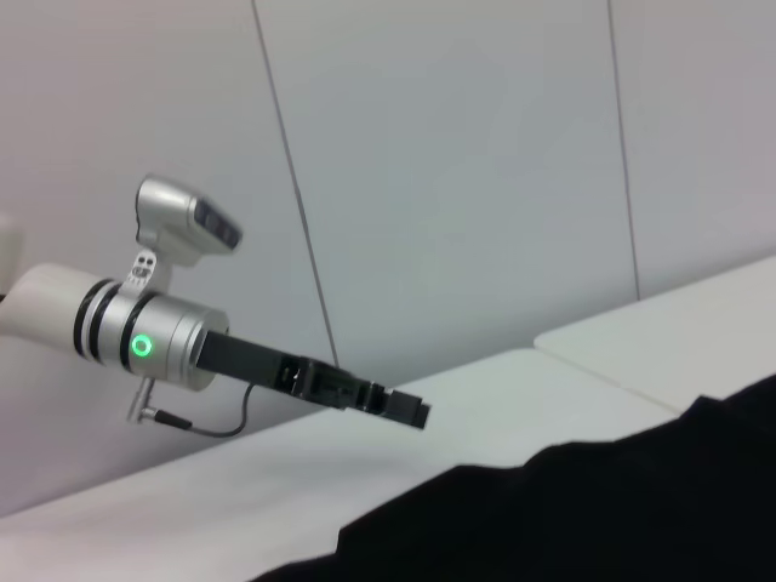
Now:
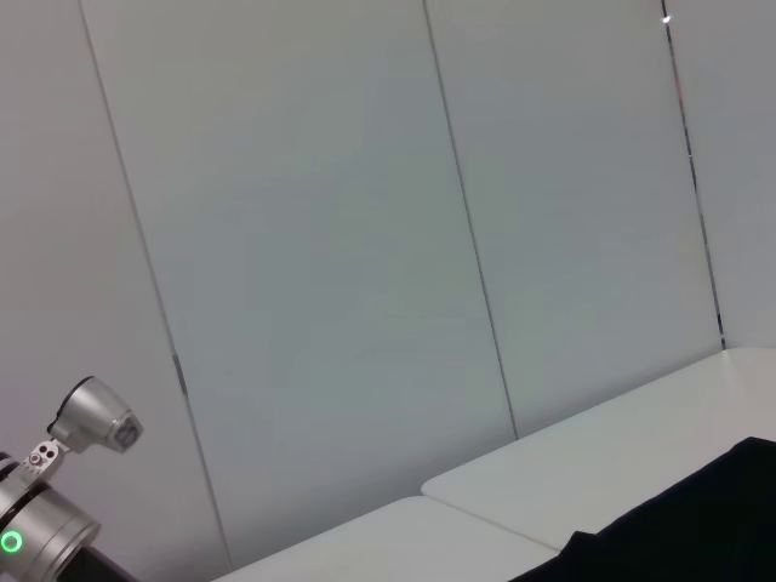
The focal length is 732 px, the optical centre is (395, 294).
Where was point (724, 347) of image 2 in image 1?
out of view
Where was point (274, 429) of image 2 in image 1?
[391, 271]
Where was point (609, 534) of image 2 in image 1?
[736, 401]
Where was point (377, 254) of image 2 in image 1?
[508, 94]
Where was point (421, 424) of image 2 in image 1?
[538, 278]
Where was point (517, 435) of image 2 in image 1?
[638, 296]
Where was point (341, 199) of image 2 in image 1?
[473, 30]
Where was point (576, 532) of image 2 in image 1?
[701, 396]
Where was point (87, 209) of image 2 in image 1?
[214, 31]
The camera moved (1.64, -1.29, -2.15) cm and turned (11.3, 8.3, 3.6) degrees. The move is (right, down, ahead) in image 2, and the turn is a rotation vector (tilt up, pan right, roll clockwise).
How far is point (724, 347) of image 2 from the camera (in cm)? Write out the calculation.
Match in image 1: out of view, so can't triangulate
Depth by eye ≈ 114.5 cm
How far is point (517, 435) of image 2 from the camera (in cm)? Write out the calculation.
Match in image 1: (638, 296)
Lens distortion: small
Without the rotation = (638, 296) rotated by (-11.3, -8.3, -3.6) degrees = (532, 428)
Disparity in x = 532 − 517 = 15 px
Pixels from centre = 532 − 395 = 137 px
Depth = (focal length × move right − pixels from centre × move ahead) / disparity = (732 × 1.64 − 137 × (-2.15)) / 15 = (1200.48 − (-294.55)) / 15 = 1495.03 / 15 = 99.7 cm
